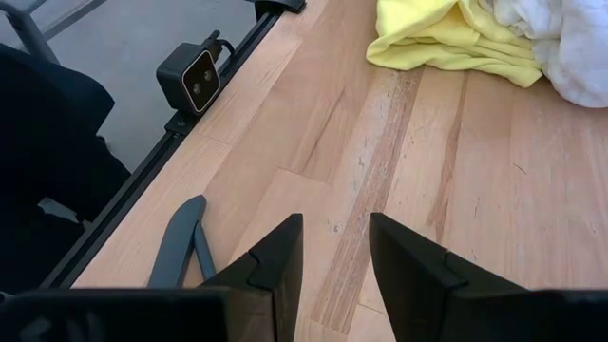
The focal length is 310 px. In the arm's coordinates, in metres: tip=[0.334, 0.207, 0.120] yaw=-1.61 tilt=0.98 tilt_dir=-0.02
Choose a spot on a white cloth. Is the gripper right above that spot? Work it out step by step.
White cloth: pixel (564, 24)
Where the gripper would land: (323, 304)
Gap right in the image ~ 0.222 m
Gap up in the image ~ 0.223 m
Image right, in the arm's axes = (cos(yaw), sin(yaw)) = (cos(-1.61), sin(-1.61)) = (-0.039, -0.999)
Image up, in the arm's axes = (-sin(yaw), cos(yaw)) = (0.999, -0.039)
Move = gap right * image right + gap up * image up = 0.222 * (-0.039, -0.999) + 0.223 * (0.999, -0.039) = (0.214, -0.230) m
Target = tip + move = (0.334, 0.207) + (0.214, -0.230) = (0.548, -0.023) m
Length of the move = sqrt(0.214**2 + (-0.230)**2) = 0.314 m
Lined up (within 0.02 m)? 0.314 >= 0.02, so no
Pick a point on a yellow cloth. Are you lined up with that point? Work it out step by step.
Yellow cloth: pixel (442, 33)
Where the gripper would land: (323, 304)
Gap right in the image ~ 0.128 m
Gap up in the image ~ 0.251 m
Image right, in the arm's axes = (cos(yaw), sin(yaw)) = (cos(-1.61), sin(-1.61)) = (-0.039, -0.999)
Image up, in the arm's axes = (-sin(yaw), cos(yaw)) = (0.999, -0.039)
Move = gap right * image right + gap up * image up = 0.128 * (-0.039, -0.999) + 0.251 * (0.999, -0.039) = (0.246, -0.138) m
Target = tip + move = (0.334, 0.207) + (0.246, -0.138) = (0.580, 0.069) m
Length of the move = sqrt(0.246**2 + (-0.138)**2) = 0.282 m
Lined up (within 0.02 m)? 0.282 >= 0.02, so no
